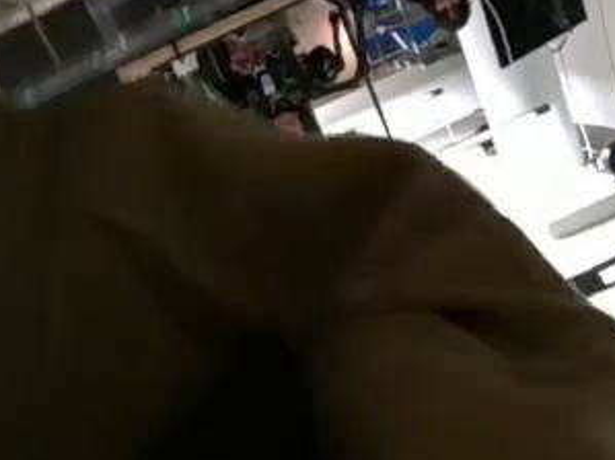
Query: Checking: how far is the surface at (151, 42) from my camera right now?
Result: Roughly 281 cm from the viewpoint.
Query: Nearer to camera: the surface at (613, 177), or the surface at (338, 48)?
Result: Going with the surface at (338, 48).
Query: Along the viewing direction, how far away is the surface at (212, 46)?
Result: It's 293 cm away.
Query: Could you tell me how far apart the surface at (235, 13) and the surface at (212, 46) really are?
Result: Straight line: 17 cm.
